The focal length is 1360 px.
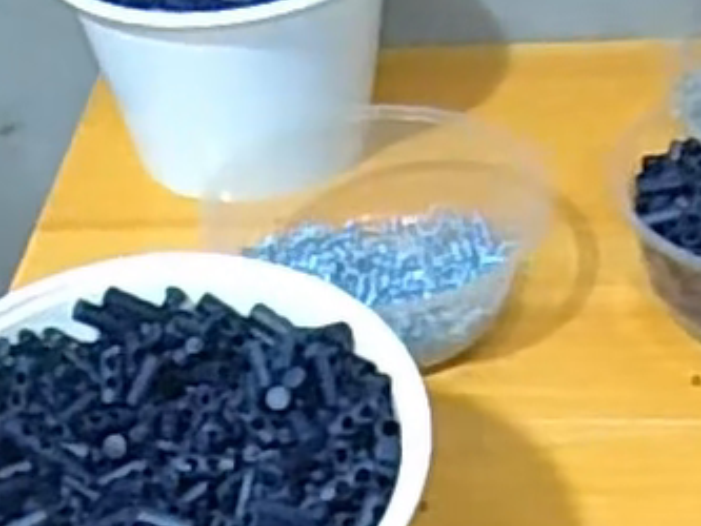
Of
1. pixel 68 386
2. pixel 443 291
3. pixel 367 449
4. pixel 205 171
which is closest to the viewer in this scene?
pixel 367 449

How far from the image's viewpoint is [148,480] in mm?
423

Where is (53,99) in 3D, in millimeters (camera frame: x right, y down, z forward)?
(-177, -97, 818)

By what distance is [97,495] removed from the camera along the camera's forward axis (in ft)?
1.396

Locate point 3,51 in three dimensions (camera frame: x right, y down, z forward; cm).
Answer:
(-20.6, -12.5, 81.2)

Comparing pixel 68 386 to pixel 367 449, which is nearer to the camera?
pixel 367 449

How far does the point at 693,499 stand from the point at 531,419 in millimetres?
72

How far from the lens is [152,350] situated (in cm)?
45.2

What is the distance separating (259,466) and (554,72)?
395mm

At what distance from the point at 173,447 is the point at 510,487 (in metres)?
0.148

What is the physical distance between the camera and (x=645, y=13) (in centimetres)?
76.0

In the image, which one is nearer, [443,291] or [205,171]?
[443,291]

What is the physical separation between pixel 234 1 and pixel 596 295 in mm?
209

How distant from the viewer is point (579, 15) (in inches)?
29.95

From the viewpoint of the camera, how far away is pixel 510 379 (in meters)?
0.563

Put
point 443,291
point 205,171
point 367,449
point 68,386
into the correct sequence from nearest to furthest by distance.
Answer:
point 367,449 < point 68,386 < point 443,291 < point 205,171

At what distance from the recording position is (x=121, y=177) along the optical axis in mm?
748

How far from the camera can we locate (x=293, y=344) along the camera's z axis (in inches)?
17.08

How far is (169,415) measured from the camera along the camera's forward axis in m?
0.439

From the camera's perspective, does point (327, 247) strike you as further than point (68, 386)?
Yes

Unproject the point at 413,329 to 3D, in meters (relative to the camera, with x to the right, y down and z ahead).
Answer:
(0.026, 0.028, 0.568)

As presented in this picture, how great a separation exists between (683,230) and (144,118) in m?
0.273

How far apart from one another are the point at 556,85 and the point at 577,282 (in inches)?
6.24
